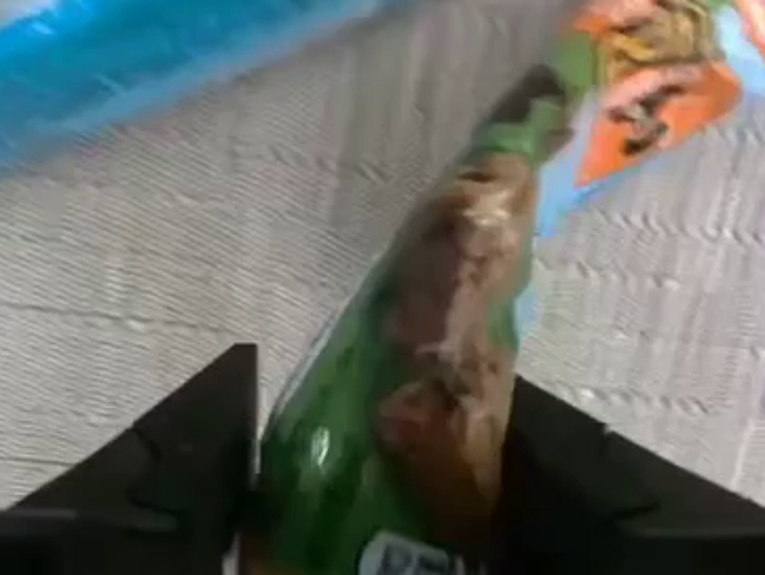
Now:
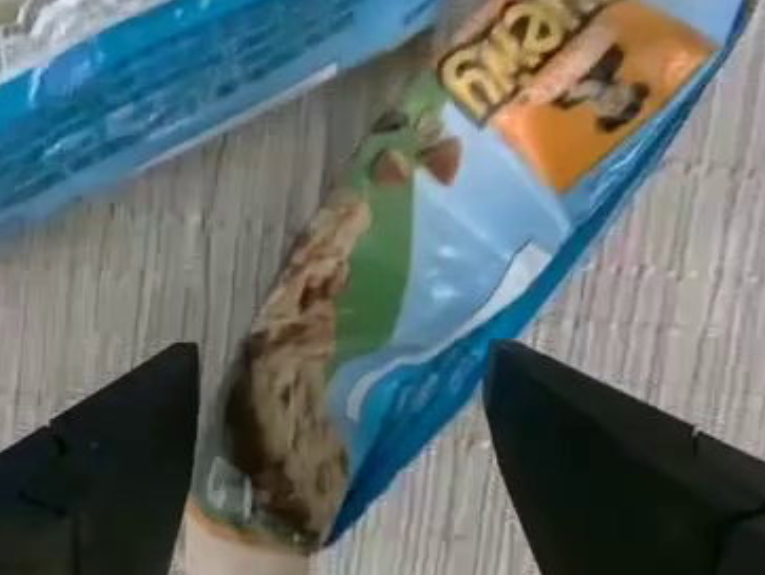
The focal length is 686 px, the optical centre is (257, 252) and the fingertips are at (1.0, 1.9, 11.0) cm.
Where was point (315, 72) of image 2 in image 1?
[359, 5]
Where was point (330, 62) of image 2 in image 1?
out of view
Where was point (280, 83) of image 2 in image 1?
[326, 14]
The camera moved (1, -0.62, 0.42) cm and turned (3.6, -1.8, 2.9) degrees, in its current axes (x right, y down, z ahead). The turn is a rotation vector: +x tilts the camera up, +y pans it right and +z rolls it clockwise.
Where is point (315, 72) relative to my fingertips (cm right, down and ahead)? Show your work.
Match in image 1: (359, 5)
Lens distortion: small
With the camera's turn undone = (359, 5) rotated by (-3.6, 1.8, -2.9) degrees = (367, 46)
Disparity in x = 367 − 315 = 52 px
Pixels from centre = 367 − 257 = 110 px
Depth = (focal length × move right − pixels from centre × move ahead) ÷ disparity = (686 × 1 − 110 × 0.42) ÷ 52 = (686 − 46.2) ÷ 52 = 639.8 ÷ 52 = 12.3 cm
Right of the camera = (x − centre x) × depth ÷ focal length = (315 − 257) × 12.3 ÷ 686 = 1.0 cm
Down from the camera = (y − centre y) × depth ÷ focal length = (72 − 252) × 12.3 ÷ 686 = -3.2 cm
From the fingertips = (right, down, depth) − fingertips = (1.0, -3.2, 12.3) − (1.0, 1.9, 11.0) = (0.0, -5.1, 1.3) cm
Between the fingers? no
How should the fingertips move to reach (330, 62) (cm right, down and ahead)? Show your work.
Match in image 1: out of view, so can't triangulate
Depth ≈ 12.2 cm
Right of the camera = (x − centre x) × depth ÷ focal length = (330 − 257) × 12.2 ÷ 686 = 1.3 cm
Down from the camera = (y − centre y) × depth ÷ focal length = (62 − 252) × 12.2 ÷ 686 = -3.4 cm
From the fingertips = (right, down, depth) − fingertips = (1.3, -3.4, 12.2) − (1.0, 1.9, 11.0) = (0.3, -5.3, 1.2) cm
Between the fingers? no
